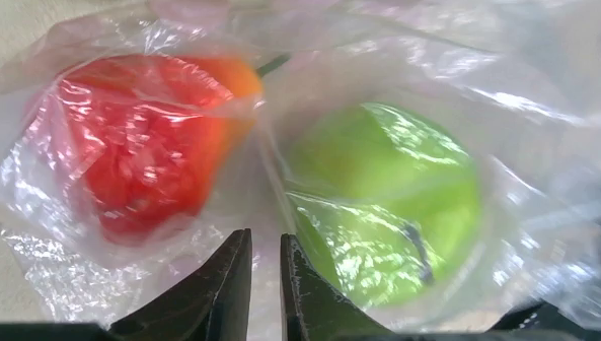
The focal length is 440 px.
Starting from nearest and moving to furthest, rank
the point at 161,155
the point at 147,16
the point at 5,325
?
the point at 5,325
the point at 161,155
the point at 147,16

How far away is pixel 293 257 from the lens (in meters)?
0.114

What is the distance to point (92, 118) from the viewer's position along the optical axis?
0.129 metres

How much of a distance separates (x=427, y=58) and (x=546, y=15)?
105 mm

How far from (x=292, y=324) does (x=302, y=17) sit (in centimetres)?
15.3

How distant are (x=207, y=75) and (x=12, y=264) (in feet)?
0.318

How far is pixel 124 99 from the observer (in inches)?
5.19

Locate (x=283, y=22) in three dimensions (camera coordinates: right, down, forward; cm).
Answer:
(-0.8, -6.5, 19.3)

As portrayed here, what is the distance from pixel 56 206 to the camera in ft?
0.446

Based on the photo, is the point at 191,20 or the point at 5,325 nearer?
the point at 5,325

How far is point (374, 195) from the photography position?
159 millimetres

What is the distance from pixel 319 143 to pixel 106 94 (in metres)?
0.074

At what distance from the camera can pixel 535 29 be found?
10.31 inches

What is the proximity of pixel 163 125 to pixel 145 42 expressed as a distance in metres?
0.041

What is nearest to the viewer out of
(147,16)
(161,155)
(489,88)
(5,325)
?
(5,325)

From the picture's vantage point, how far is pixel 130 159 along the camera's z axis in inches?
5.16

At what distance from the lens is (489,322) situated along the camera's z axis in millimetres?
299

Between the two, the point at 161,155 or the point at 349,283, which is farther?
the point at 349,283

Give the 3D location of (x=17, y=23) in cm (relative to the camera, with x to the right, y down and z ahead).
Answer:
(-9.3, -4.8, 13.9)

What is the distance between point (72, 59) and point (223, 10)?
0.210 ft

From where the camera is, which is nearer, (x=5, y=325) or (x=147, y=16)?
(x=5, y=325)

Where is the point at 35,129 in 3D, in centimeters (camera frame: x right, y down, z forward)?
(-8.1, -1.3, 13.0)

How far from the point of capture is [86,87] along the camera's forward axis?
130 mm
